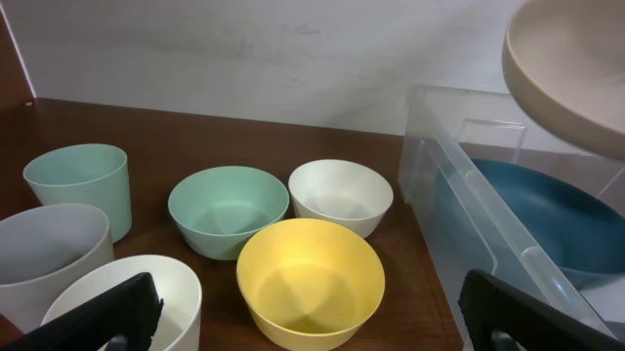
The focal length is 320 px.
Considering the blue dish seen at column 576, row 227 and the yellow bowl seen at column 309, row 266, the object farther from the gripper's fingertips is the blue dish.
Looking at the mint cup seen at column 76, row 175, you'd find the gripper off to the right in this shot.
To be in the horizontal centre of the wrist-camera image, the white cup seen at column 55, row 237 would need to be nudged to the right.
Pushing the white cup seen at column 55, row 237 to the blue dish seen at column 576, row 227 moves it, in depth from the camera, farther
